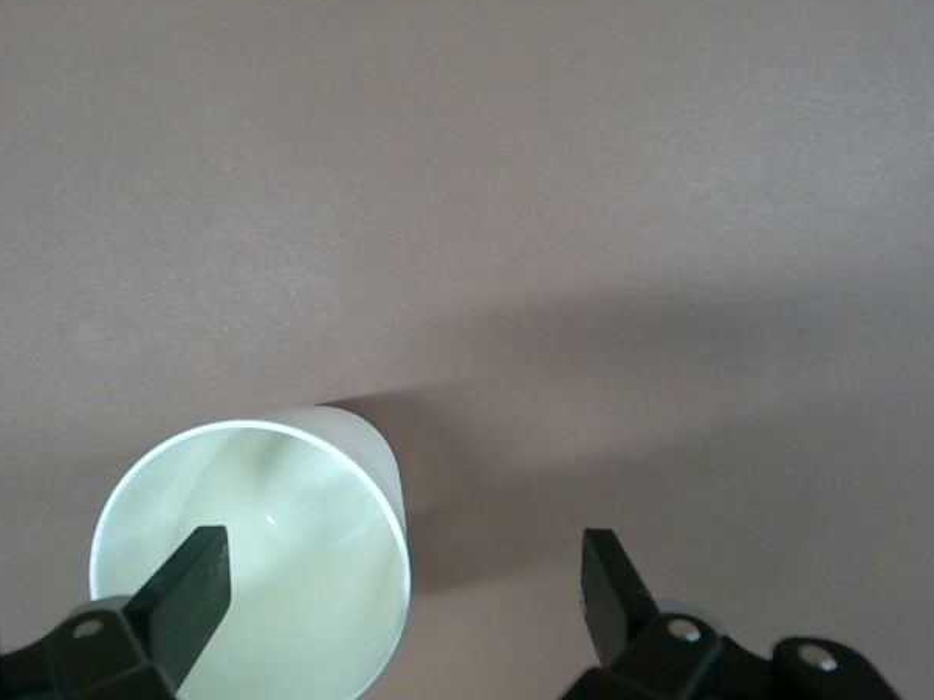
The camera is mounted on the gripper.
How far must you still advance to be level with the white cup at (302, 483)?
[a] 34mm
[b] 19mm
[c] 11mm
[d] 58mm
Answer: d
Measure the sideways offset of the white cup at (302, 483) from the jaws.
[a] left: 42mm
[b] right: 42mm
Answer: a
